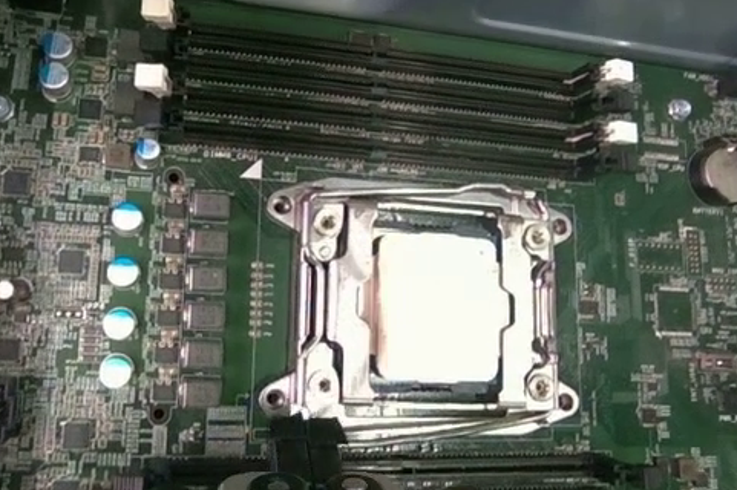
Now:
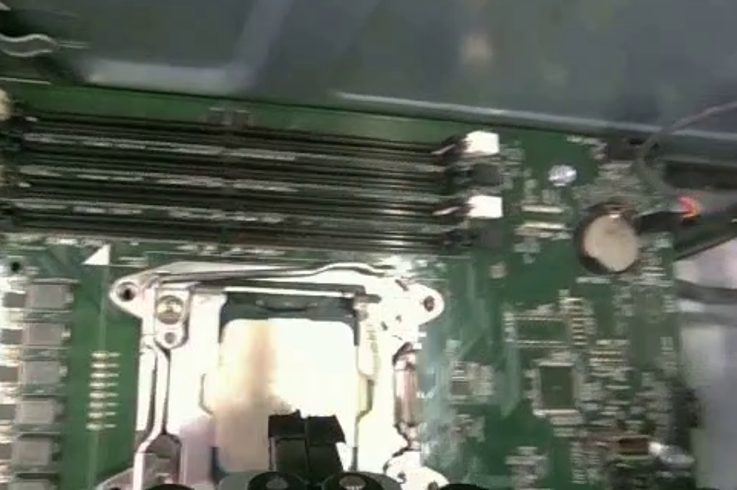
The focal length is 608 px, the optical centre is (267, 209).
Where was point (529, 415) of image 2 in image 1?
[650, 336]
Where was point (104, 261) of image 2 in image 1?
[258, 175]
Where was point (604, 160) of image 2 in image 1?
[717, 96]
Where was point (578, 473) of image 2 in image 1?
[694, 392]
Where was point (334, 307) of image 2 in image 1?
[477, 225]
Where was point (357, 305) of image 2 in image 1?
[499, 224]
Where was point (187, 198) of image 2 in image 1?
[336, 116]
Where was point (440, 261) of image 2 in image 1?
[568, 187]
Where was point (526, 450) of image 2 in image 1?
[647, 369]
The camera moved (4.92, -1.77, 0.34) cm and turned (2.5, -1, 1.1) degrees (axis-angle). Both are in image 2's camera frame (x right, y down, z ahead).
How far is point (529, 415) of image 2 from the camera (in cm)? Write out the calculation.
In image 1: (650, 336)
Lens distortion: small
Corrected for the turn = (650, 336) rotated by (-2.5, 1, -1.1) degrees = (672, 358)
Shift in x = 672 - 529 = 143 px
Pixels from centre = 672 - 267 = 405 px
Depth = (focal length × move right - pixels from centre × move ahead) / shift = (608 × 4.92 - 405 × 0.34) / 143 = (2991.36 - 137.7) / 143 = 2853.66 / 143 = 20.0 cm
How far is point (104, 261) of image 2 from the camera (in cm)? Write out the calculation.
In image 1: (258, 175)
Lens distortion: small
Corrected for the turn = (258, 175) rotated by (-2.5, 1, -1.1) degrees = (268, 202)
Shift in x = 268 - 104 = 164 px
Pixels from centre = 268 - 267 = 1 px
Depth = (focal length × move right - pixels from centre × move ahead) / shift = (608 × 4.92 - 1 × 0.34) / 164 = (2991.36 - 0.34) / 164 = 2991.02 / 164 = 18.2 cm
